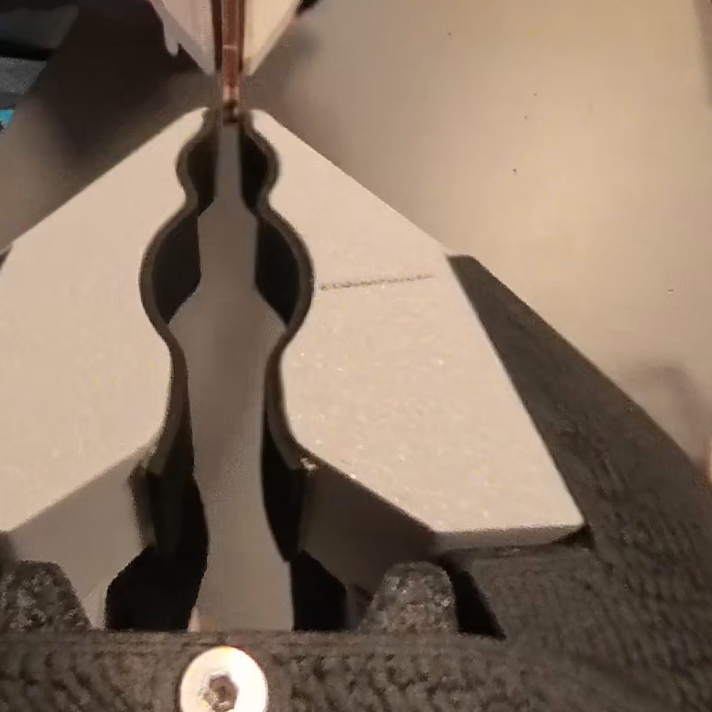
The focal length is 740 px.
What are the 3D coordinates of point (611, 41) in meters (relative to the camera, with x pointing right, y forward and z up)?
(0.091, 0.267, 0.115)

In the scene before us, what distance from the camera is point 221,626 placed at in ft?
0.638

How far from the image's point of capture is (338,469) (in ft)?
0.244

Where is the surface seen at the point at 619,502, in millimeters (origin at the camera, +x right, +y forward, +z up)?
(23, 76, -12)

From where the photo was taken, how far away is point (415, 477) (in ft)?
0.246

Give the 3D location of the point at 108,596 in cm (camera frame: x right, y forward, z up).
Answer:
(-6.4, 19.7, -5.8)

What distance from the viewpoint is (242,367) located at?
0.222 m

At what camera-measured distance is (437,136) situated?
0.835ft

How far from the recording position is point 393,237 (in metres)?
0.100

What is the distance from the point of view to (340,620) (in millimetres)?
193

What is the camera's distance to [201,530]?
20.4cm

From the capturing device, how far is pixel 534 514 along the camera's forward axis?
0.243 feet
